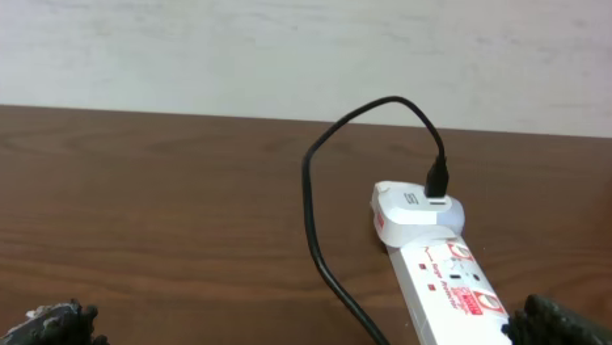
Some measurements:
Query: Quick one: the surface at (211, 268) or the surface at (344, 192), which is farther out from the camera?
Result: The surface at (344, 192).
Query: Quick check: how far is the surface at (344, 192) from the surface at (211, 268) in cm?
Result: Approximately 17.5 cm.
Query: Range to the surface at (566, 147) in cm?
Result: Approximately 62.2 cm.
